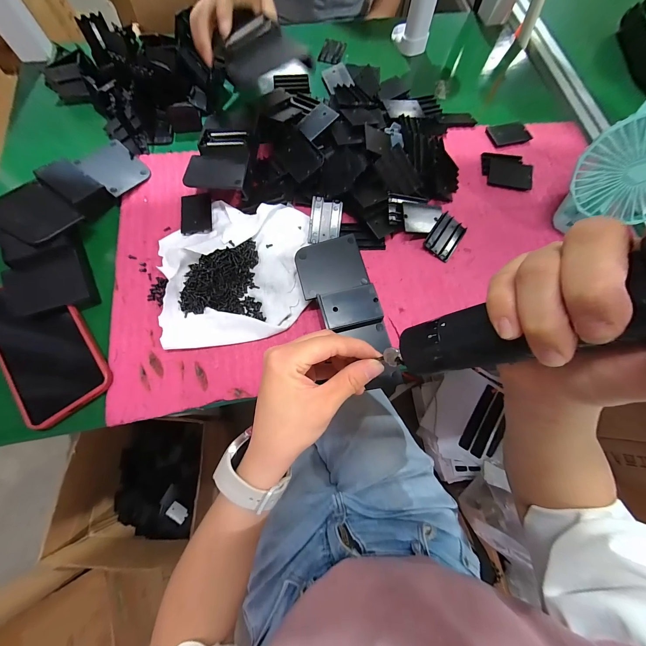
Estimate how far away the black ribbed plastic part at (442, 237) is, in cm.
34.2
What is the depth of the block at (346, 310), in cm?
28.6
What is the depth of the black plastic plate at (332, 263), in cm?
30.8
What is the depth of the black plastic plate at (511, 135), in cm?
40.4
